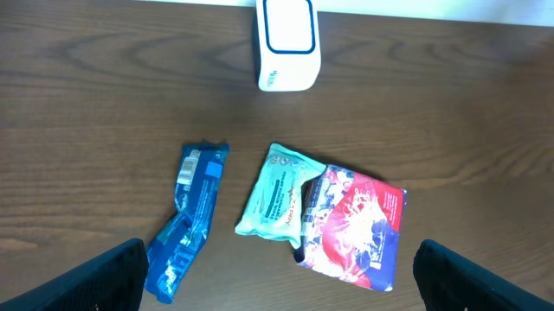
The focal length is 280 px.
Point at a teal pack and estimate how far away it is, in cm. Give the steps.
Location: (272, 216)
Endpoints: (267, 238), (302, 155)
Size in the image = sqrt((302 - 267)**2 + (238 - 155)**2) = 90 px
Real size ~ 11.8 cm
Depth = focal length * real size / size in the image = 280 * 11.8 / 90 = 36.7 cm
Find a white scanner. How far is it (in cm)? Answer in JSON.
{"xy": [287, 53], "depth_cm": 38.1}
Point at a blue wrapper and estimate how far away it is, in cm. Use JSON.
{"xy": [177, 243], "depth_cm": 30.3}
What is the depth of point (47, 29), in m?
0.376
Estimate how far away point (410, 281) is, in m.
0.389
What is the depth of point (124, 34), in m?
0.401
